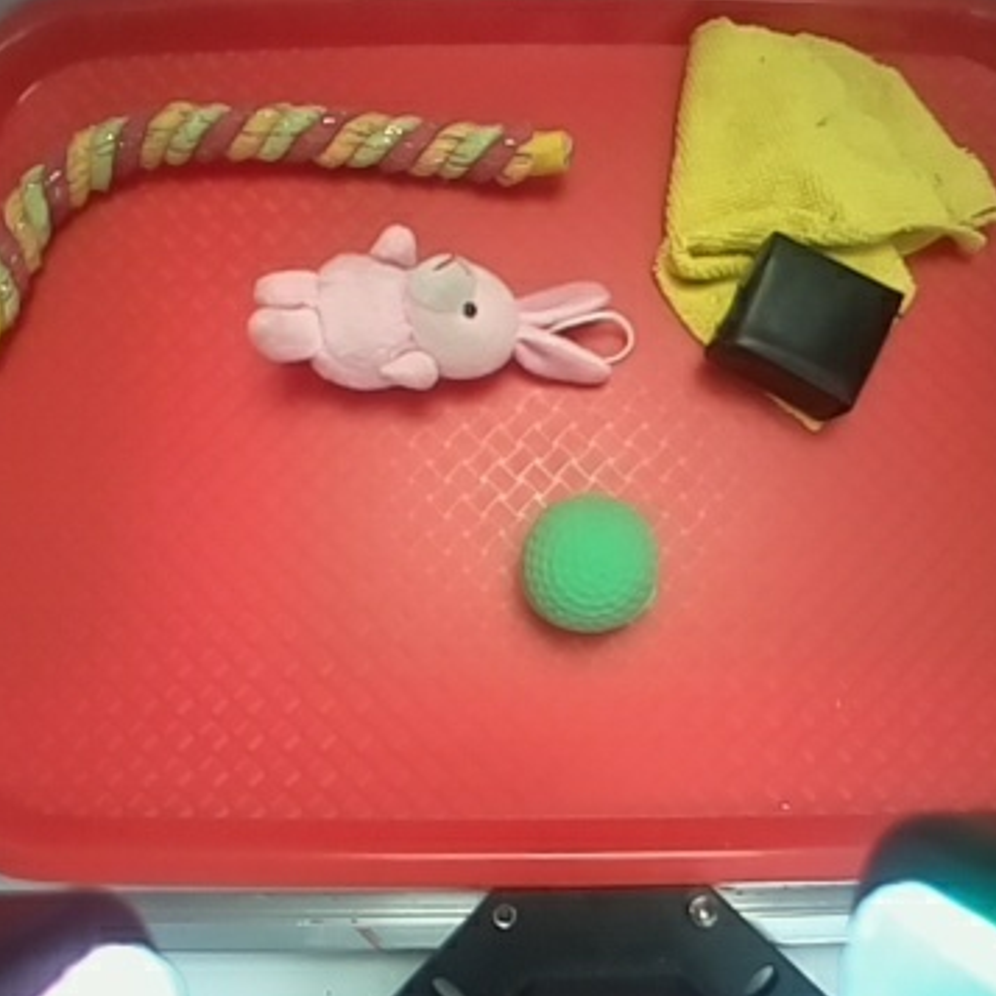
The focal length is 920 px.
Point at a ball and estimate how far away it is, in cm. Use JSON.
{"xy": [595, 562], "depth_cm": 26.4}
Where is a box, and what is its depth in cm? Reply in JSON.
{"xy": [807, 325], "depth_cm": 27.4}
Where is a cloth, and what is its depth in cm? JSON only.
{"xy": [821, 154], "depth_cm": 28.2}
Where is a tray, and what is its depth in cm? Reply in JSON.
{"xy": [15, 754], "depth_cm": 28.5}
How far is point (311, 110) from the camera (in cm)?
28.8
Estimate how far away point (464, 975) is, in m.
0.275
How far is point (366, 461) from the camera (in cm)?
29.4
